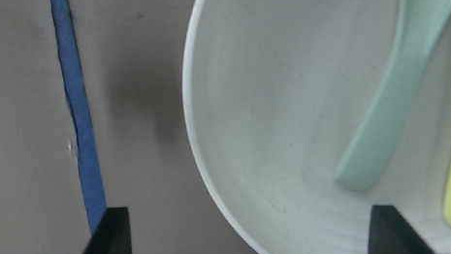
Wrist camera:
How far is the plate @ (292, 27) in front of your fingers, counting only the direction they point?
48 mm
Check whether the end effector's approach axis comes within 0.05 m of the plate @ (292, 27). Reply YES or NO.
NO
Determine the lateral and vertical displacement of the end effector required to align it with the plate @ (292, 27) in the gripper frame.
19 mm right and 66 mm up
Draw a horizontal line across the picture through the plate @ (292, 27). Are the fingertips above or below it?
below
